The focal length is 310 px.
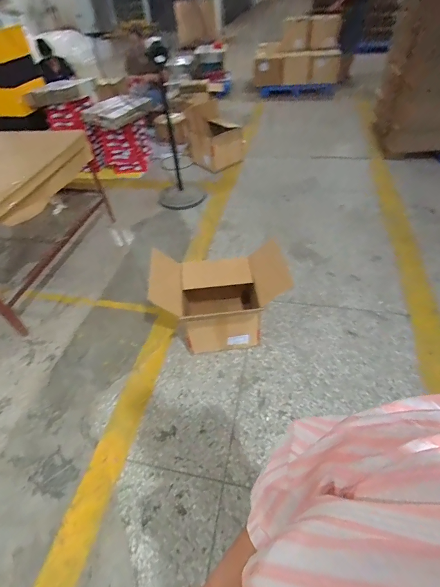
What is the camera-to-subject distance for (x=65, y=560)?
1.087 m

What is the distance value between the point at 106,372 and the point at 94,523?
2.127 ft

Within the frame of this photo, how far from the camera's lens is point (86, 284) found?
6.744 feet

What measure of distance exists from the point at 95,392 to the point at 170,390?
0.385 metres

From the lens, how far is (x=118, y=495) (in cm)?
122.9

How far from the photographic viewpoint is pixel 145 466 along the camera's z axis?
1.289m

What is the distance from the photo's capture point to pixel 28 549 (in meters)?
1.108

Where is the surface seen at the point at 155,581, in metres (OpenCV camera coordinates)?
(-0.212, 0.949, 1.033)

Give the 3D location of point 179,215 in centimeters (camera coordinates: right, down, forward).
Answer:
(-31.9, -60.9, 244.2)

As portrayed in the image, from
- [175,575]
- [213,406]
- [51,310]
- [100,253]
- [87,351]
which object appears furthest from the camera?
[100,253]

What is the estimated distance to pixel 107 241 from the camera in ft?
7.739

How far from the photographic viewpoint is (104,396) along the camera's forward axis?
151.0cm

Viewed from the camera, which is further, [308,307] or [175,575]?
[308,307]

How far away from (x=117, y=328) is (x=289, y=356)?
0.948 m

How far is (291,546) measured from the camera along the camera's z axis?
0.251 meters

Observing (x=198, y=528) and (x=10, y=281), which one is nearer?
(x=198, y=528)

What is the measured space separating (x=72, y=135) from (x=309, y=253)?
176.3 cm

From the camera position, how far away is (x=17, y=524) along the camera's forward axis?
121.5cm

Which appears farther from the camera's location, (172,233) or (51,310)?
(172,233)

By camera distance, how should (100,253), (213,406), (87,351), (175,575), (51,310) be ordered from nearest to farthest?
(175,575) < (213,406) < (87,351) < (51,310) < (100,253)

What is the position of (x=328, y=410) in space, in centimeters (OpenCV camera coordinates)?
(47.6, 51.0, 137.3)

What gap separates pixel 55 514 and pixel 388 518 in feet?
4.714

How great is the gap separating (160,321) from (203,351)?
1.100ft
